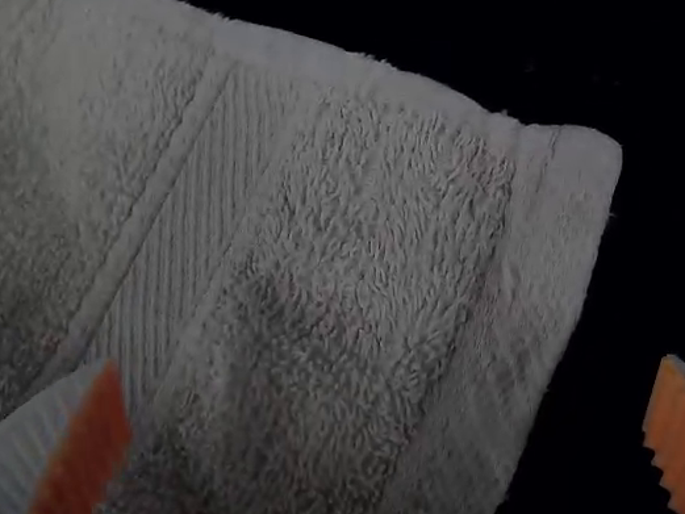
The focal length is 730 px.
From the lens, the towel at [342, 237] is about 13.5 centimeters away.
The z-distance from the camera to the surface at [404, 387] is 12.4 centimeters.
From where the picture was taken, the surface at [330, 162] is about 13.8 centimeters away.
